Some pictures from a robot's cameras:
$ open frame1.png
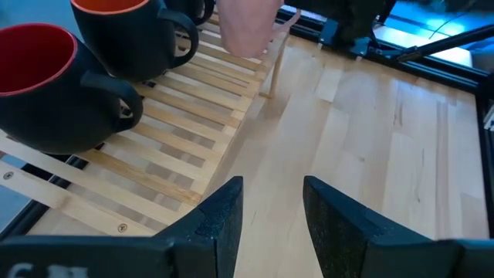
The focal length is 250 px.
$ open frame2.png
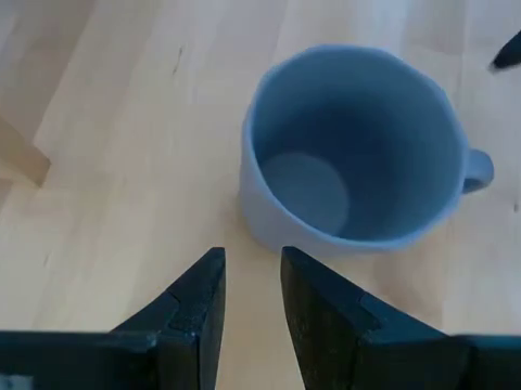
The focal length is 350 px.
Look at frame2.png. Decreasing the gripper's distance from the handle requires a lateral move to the right.
